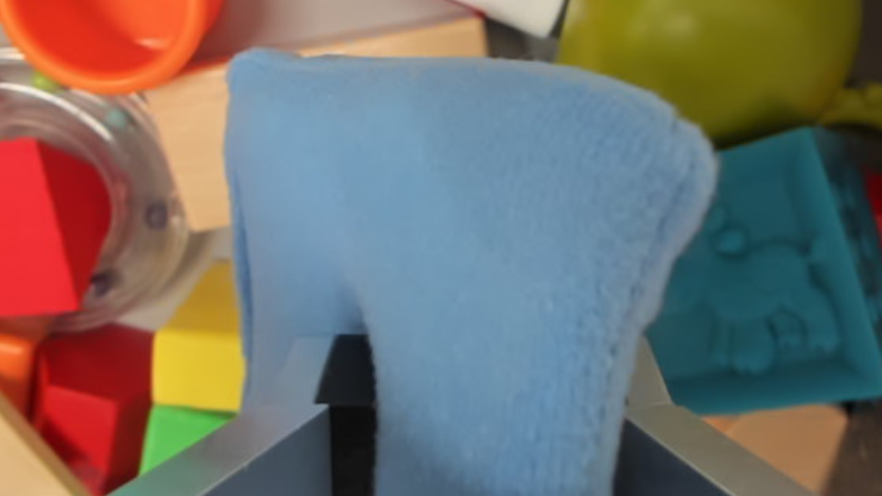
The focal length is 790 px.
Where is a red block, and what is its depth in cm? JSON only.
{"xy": [49, 203], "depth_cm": 20.0}
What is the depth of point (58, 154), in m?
0.21
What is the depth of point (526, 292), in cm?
8.7
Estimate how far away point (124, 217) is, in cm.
22.9
